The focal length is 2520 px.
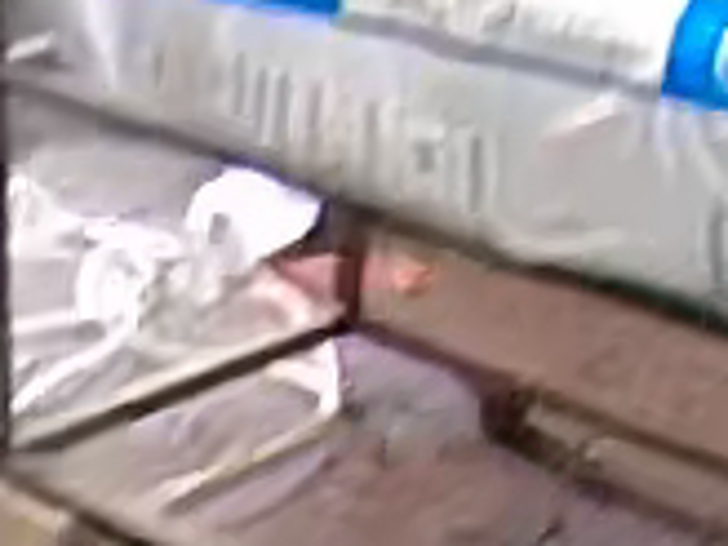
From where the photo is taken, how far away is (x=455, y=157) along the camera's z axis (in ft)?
6.113

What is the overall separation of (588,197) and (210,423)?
3.566 ft

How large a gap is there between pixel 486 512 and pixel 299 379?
277 mm

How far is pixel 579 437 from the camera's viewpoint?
2.711m

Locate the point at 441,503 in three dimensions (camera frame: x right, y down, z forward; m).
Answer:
(0.084, 0.249, 2.708)

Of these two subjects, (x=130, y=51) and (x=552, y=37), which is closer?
(x=552, y=37)

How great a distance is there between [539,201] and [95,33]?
439mm

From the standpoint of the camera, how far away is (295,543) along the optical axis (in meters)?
2.614

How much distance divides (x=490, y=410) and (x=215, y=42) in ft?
2.948

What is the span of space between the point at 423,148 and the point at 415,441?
0.923 metres

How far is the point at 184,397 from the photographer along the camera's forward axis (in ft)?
9.298

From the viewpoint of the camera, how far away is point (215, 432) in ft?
9.098

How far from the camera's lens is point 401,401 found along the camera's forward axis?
2.807 m

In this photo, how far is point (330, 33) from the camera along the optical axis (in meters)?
1.915

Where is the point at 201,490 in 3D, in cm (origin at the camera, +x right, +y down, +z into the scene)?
(-17.3, 23.2, 268.6)

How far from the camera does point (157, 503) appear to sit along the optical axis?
2668mm

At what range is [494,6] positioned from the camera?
1.805m

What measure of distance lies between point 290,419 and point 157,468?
160 millimetres

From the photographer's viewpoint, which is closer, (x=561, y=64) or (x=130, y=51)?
(x=561, y=64)

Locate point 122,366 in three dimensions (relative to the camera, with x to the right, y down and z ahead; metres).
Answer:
(-0.281, 0.108, 2.930)
